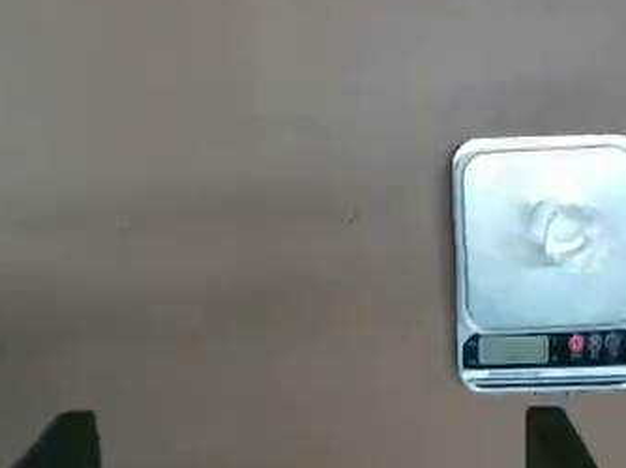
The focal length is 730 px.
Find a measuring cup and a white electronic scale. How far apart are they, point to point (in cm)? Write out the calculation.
Measuring cup: pixel (570, 234), depth ≈ 55.5 cm
White electronic scale: pixel (551, 302), depth ≈ 56.2 cm
Gap across the image ≈ 5.5 cm
Depth gap = 56.2 - 55.5 = 0.7 cm
Distance = sqrt(gap across the image^2 + depth gap^2) = sqrt(5.5^2 + 0.7^2) = 5.5 cm
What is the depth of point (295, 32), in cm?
59.2
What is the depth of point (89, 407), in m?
0.609
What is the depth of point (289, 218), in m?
0.598
